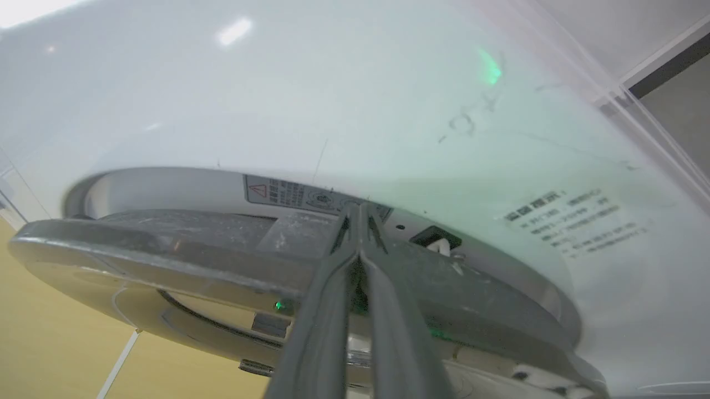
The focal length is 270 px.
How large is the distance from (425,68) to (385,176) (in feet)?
0.13

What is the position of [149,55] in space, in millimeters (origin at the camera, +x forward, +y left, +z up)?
(79, 60, 42)

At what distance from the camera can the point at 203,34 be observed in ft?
0.23

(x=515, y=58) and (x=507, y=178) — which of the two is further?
(x=507, y=178)

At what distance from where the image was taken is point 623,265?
0.390 feet

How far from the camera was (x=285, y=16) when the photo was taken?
6.5 centimetres

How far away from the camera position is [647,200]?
0.09m

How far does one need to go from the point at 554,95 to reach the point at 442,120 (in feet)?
0.09

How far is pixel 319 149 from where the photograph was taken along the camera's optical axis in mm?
96

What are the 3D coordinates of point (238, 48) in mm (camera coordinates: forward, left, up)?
(73, 31, 40)

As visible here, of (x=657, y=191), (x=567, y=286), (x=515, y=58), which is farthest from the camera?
(x=567, y=286)

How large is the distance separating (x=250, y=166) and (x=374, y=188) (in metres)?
0.05

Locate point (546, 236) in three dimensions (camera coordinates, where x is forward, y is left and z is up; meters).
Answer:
(0.112, -0.080, -0.017)

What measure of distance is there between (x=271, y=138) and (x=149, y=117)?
0.151ft

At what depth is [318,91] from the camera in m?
0.08

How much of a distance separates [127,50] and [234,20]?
38 mm

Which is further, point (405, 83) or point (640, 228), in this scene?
point (640, 228)

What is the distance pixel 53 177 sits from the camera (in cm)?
14.6

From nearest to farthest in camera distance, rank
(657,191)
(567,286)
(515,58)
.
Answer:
(515,58) → (657,191) → (567,286)

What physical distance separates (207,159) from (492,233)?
122 mm

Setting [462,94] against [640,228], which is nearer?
[462,94]

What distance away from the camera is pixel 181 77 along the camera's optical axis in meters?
0.08

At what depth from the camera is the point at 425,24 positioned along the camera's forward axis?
0.06 meters
